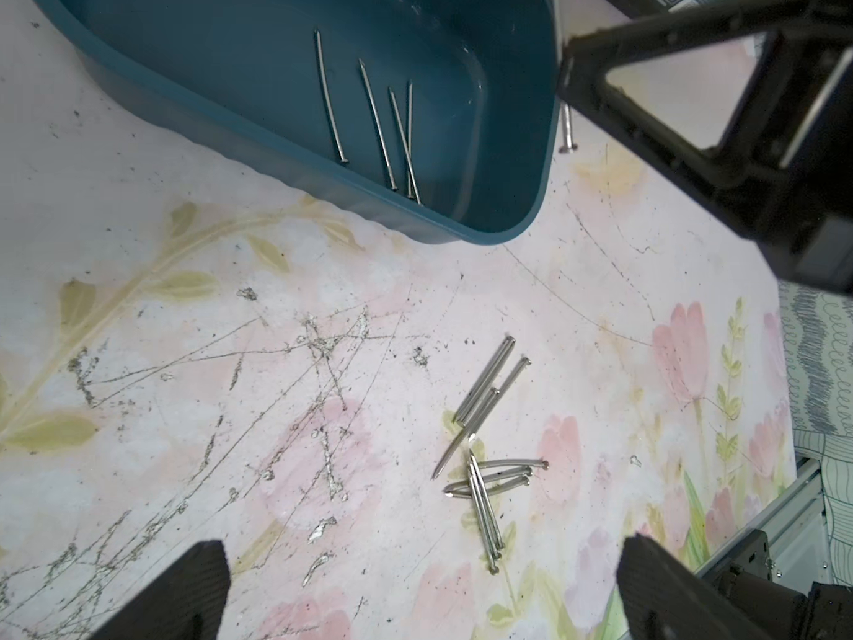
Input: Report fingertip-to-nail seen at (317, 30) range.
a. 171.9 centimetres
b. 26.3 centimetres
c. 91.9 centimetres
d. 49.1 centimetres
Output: b
